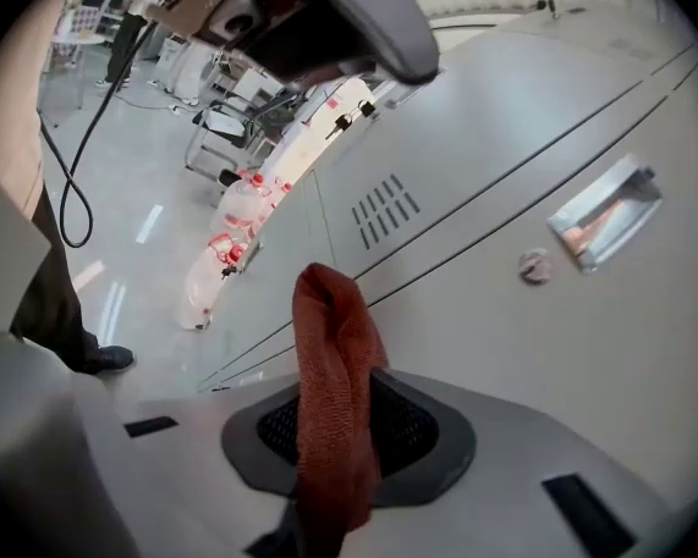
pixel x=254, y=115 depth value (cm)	109.5
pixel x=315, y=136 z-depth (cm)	114.7
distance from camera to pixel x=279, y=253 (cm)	31.4
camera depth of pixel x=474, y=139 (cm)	12.2
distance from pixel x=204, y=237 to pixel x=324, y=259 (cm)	133.1
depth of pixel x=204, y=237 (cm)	108.4
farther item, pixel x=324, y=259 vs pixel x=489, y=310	pixel x=324, y=259
